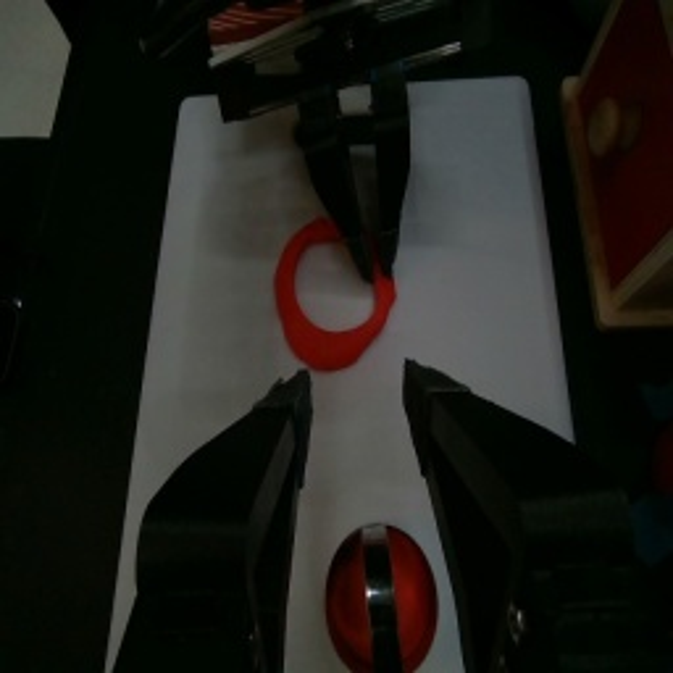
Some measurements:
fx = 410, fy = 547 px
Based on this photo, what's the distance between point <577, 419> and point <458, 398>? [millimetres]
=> Around 157 mm.
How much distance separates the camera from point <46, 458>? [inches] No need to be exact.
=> Estimated at 10 in.
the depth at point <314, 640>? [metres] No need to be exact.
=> Around 0.21 m.
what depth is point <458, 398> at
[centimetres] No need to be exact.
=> Close to 11 cm.
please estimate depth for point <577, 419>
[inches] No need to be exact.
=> It's roughly 9 in from the lens.
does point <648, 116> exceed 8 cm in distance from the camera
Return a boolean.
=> true
